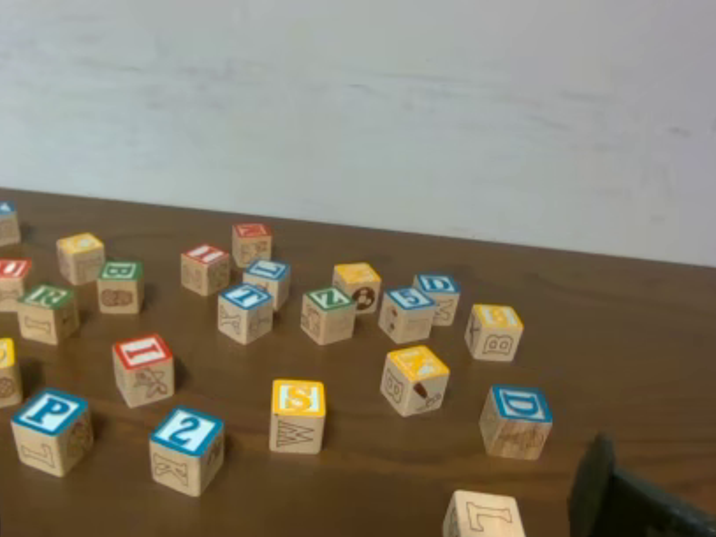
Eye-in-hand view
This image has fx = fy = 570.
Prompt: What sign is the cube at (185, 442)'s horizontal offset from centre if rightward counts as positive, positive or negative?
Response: negative

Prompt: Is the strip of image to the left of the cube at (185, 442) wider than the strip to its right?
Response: no

